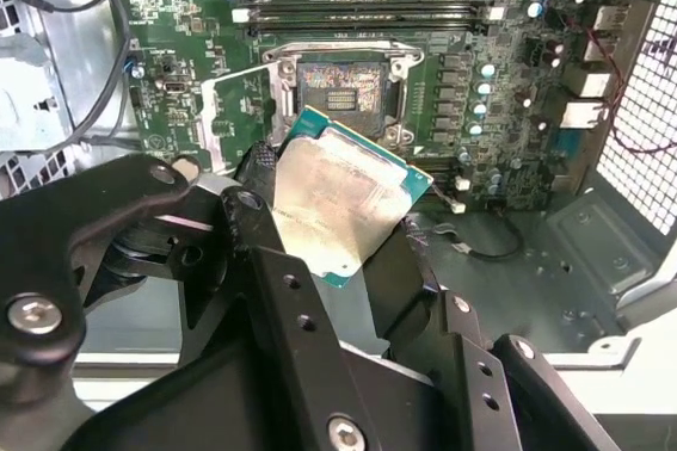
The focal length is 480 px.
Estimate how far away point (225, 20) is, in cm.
29.1
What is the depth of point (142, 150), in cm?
34.4
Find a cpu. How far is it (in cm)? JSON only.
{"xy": [339, 198], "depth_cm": 14.2}
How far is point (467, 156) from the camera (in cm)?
33.5
